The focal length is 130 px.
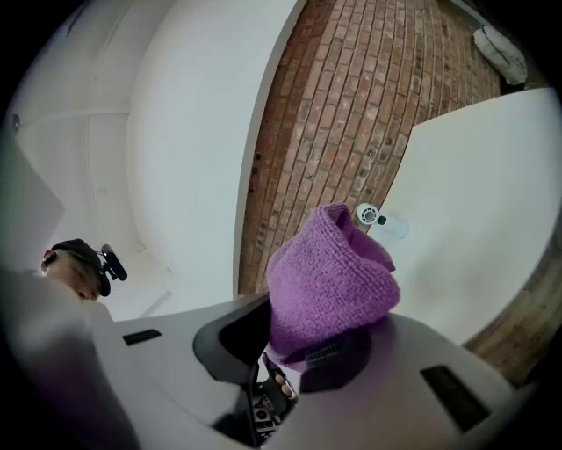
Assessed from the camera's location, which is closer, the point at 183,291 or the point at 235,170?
the point at 235,170

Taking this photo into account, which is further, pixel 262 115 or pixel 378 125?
pixel 262 115

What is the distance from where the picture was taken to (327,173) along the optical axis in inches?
23.15

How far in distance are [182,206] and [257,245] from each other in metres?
0.593

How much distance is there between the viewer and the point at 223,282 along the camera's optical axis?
3.136ft

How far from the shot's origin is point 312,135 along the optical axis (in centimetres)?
53.9

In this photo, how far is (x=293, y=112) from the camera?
51.2 cm

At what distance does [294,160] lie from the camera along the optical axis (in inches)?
24.01

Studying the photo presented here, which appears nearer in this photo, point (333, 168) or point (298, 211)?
point (333, 168)

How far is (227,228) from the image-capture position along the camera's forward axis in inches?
27.91

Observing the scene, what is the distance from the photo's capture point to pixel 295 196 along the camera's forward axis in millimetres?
683

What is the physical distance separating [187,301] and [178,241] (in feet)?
2.180

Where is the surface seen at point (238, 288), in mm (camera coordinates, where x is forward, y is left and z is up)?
(1199, 456, -604)

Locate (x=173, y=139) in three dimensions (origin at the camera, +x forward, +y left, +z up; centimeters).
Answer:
(57.9, 68.2, 54.0)

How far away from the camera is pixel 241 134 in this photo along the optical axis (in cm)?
48.5

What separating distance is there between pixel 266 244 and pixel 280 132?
663mm

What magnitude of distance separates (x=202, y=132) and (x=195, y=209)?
0.450 metres

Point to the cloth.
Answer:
[329,272]
